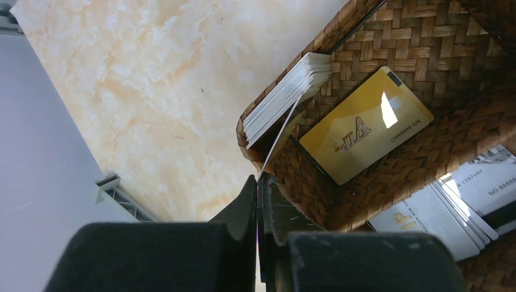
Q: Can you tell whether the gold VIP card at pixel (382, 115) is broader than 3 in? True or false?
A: false
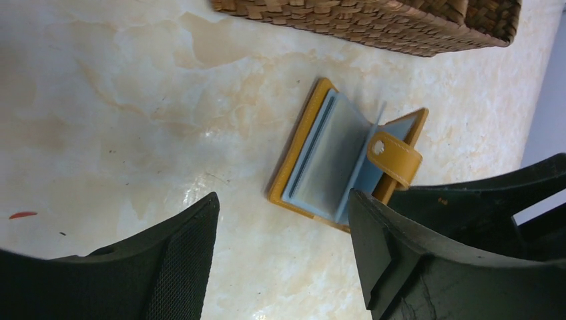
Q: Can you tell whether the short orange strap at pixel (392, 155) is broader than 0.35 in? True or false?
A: true
